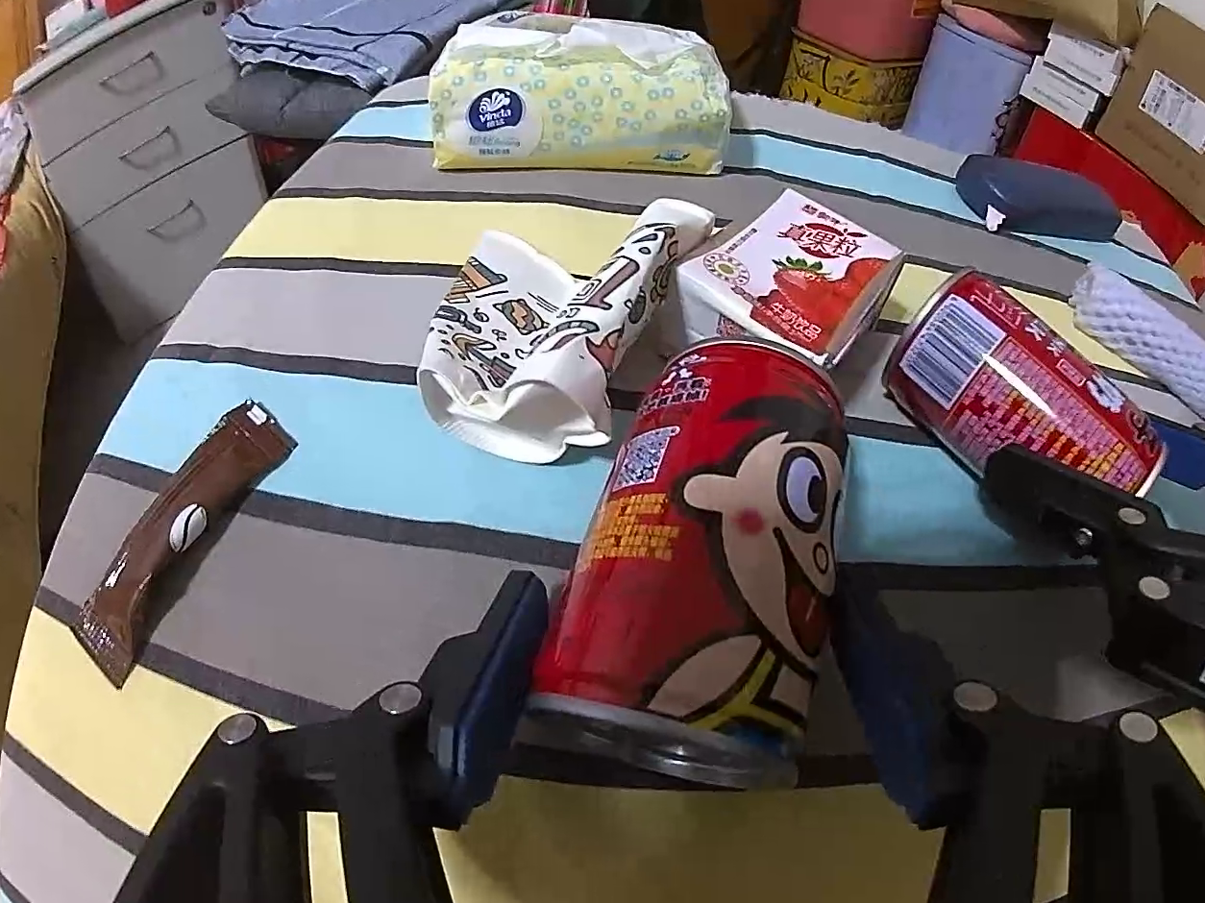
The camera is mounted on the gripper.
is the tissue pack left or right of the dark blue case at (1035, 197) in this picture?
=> left
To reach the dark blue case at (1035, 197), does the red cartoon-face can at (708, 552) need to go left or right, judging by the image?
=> right
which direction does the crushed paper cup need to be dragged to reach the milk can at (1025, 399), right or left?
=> right
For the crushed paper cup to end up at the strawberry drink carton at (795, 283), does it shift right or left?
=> right
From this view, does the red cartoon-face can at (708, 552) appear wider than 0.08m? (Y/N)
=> N
